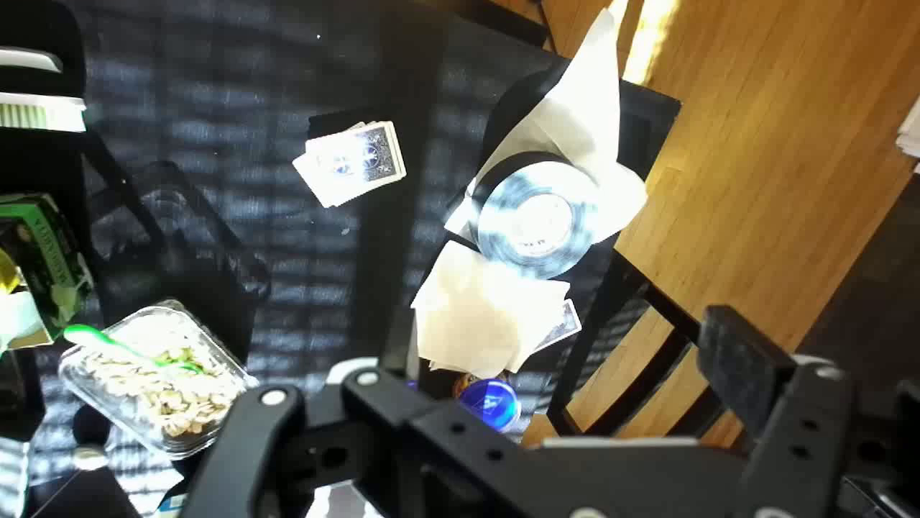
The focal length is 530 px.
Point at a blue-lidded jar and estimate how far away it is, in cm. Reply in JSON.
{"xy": [491, 403], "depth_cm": 73.6}
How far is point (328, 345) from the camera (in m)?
0.689
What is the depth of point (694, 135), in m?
1.571
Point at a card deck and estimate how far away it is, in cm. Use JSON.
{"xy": [352, 162], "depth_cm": 58.5}
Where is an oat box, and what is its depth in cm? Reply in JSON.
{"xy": [162, 378], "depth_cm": 60.4}
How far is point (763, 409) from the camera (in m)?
0.128
